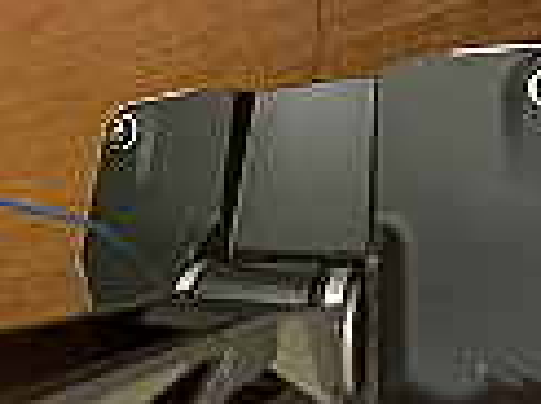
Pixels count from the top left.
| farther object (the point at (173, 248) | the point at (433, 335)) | the point at (173, 248) |
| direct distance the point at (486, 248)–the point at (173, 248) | 356 mm |
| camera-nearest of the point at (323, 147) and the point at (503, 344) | the point at (503, 344) |
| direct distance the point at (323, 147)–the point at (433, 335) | 247 mm |
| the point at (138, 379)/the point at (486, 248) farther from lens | the point at (486, 248) |
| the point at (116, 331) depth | 251 mm |
